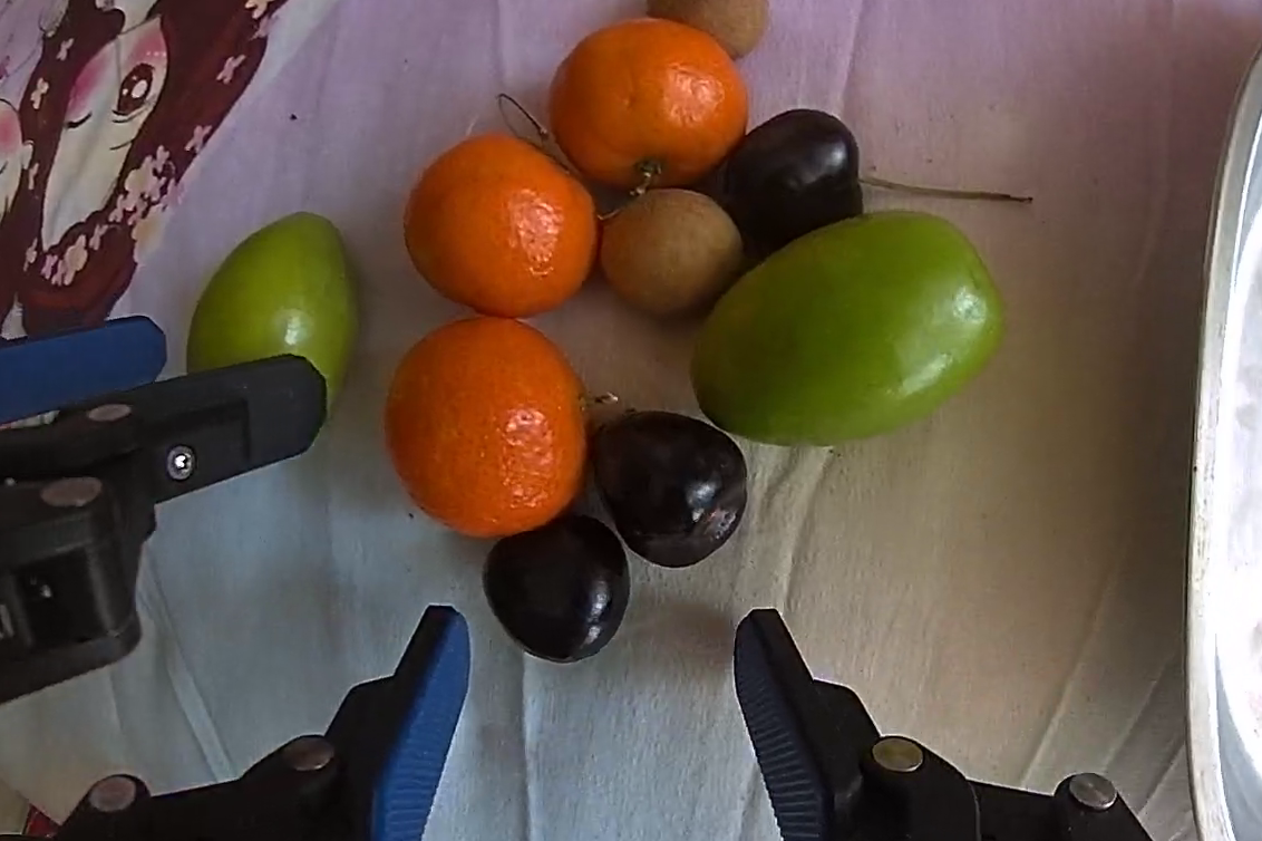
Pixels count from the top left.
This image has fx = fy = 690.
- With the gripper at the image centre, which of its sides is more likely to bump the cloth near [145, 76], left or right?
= left
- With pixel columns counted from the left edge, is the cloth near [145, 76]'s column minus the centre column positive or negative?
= negative
